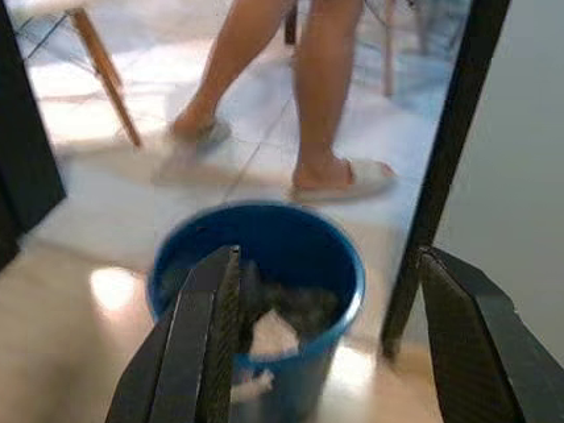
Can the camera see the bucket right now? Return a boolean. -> true
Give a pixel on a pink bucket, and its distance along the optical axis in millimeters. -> not found
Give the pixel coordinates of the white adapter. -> not in this picture
